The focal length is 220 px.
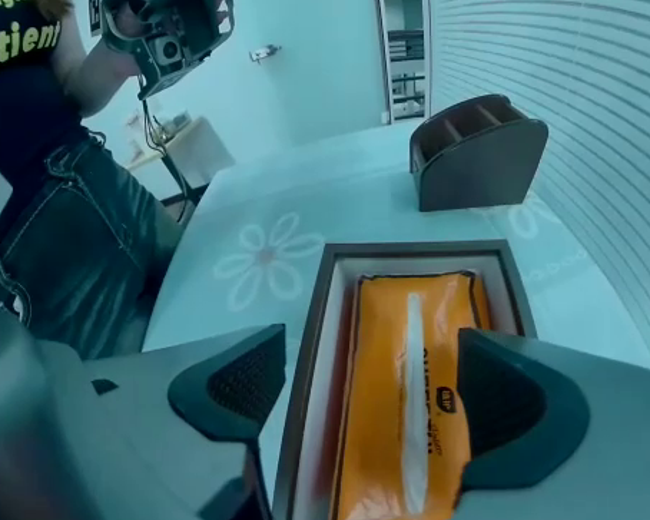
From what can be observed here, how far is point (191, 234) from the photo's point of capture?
38.7 centimetres

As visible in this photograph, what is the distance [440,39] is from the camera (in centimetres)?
37.2

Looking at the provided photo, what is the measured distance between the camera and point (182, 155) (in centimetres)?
152.3

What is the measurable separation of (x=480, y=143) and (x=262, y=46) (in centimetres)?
152.4

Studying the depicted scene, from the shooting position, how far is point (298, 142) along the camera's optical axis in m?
1.492

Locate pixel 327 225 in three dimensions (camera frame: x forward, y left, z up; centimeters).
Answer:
(30.2, -0.2, 4.8)

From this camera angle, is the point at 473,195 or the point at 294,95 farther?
the point at 294,95

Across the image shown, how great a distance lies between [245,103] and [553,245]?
5.652 feet

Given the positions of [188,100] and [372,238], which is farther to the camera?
[188,100]

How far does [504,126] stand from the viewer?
0.142 m

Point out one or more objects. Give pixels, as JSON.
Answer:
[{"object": "container", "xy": [418, 251]}, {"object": "orange packet", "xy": [397, 427]}]

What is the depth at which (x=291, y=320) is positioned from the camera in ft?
0.776

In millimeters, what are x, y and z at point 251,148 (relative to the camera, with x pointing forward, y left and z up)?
(1517, 593, 825)

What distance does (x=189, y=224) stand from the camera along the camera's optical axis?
1.344 ft

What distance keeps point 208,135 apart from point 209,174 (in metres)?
0.342

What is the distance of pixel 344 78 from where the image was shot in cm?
111.6

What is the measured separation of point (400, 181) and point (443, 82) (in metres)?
0.495

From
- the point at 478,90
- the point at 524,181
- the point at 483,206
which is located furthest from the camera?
the point at 478,90
